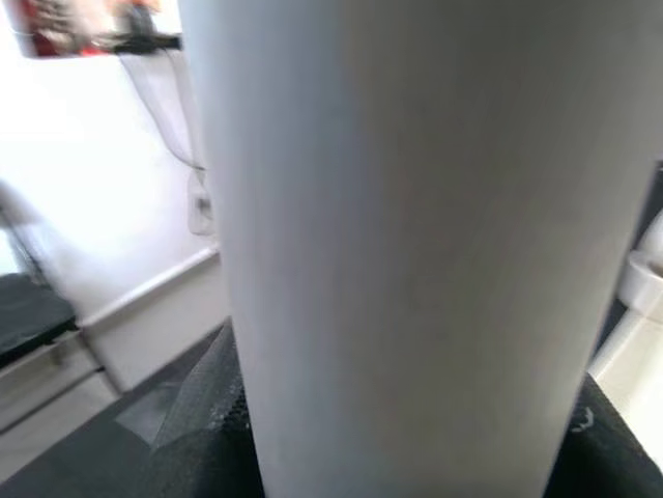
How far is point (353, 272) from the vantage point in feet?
0.159

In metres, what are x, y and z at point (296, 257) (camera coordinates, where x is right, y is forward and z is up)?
(-0.004, 0.050, -0.001)

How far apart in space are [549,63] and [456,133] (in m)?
0.011

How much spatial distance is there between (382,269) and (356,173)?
11 millimetres

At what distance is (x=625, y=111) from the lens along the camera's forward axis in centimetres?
4.3

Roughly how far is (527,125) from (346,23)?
0.020 metres

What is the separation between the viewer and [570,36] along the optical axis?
3.9cm

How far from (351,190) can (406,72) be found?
13 mm

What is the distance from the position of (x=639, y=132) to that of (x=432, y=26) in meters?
0.026

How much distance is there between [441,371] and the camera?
0.053m

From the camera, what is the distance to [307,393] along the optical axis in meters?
0.058

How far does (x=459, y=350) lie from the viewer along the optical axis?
51 millimetres

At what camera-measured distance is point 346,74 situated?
0.132ft

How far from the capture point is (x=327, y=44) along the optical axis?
4.0 centimetres

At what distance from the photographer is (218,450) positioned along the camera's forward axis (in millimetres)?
57

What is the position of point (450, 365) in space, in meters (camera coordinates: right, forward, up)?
(0.015, 0.052, -0.015)

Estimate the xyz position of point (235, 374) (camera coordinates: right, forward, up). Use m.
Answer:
(-0.015, 0.064, -0.019)
